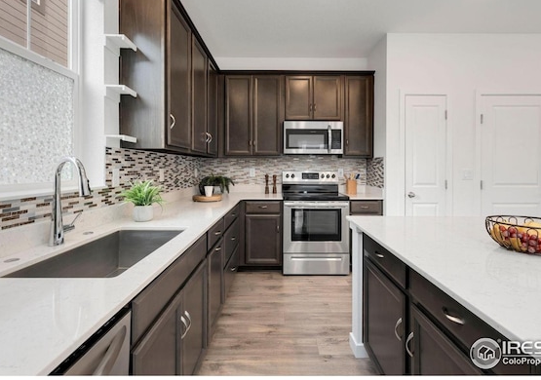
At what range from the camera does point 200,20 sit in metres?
2.79

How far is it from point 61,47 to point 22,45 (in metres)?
0.30

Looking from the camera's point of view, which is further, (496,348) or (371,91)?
(371,91)

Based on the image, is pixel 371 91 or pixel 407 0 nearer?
pixel 407 0

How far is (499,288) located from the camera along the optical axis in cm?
75

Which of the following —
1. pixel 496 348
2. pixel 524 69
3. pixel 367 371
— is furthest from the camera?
pixel 524 69

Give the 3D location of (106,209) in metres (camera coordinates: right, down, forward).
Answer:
(-1.01, 0.11, 1.75)

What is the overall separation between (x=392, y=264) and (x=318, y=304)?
4.60 feet

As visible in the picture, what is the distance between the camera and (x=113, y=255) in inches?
60.6

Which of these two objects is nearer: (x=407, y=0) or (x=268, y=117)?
(x=407, y=0)

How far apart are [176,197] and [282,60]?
226 centimetres

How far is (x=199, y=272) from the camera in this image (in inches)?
61.5

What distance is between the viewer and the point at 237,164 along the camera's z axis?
3842 millimetres

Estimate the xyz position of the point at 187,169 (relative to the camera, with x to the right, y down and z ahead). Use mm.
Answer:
(-996, -259, 3383)

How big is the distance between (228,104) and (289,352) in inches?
109

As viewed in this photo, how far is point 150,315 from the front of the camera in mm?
983

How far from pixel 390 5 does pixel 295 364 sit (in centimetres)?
300

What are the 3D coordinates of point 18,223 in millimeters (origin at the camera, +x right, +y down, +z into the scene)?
(-1051, 138, 1196)

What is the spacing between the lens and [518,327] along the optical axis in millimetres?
577

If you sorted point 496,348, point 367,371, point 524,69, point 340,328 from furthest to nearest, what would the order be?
point 524,69
point 340,328
point 367,371
point 496,348

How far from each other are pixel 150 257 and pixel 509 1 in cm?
351

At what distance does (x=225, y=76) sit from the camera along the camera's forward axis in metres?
3.44

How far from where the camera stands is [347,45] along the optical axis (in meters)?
3.26
